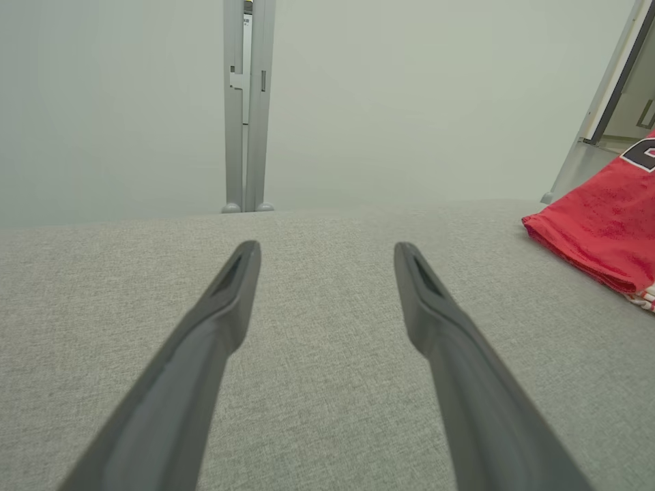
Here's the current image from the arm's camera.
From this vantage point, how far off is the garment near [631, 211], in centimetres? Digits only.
38.0
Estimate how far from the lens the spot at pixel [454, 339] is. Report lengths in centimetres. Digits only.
7.4
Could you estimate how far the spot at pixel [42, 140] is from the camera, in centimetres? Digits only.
51.7
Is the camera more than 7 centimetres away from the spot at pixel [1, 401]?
yep
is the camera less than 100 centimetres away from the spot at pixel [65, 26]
yep
